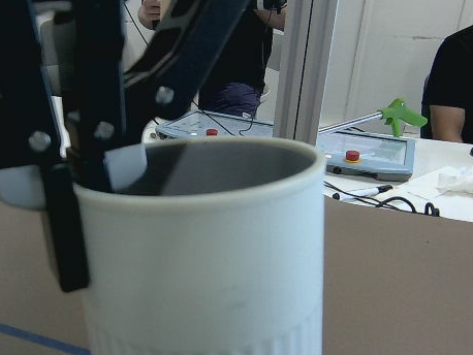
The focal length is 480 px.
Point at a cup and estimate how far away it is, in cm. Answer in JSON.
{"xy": [202, 298], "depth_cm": 13.9}
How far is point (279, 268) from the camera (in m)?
0.142
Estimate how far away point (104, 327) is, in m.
0.153
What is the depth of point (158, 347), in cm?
14.3
